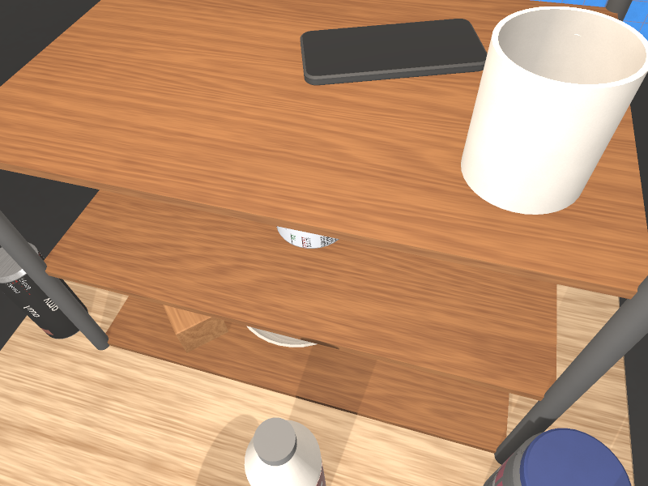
viewer distance to the phone located at (391, 52)	38.2 centimetres.
viewer distance to the bottle located at (283, 455)	33.5 centimetres.
viewer distance to the mug located at (545, 119)	23.5 centimetres.
viewer distance to pixel (366, 228)	28.3 centimetres.
viewer distance to pixel (378, 394)	53.0 centimetres.
viewer distance to pixel (471, 432)	50.2 centimetres.
camera depth of pixel (519, 342)	39.9 centimetres.
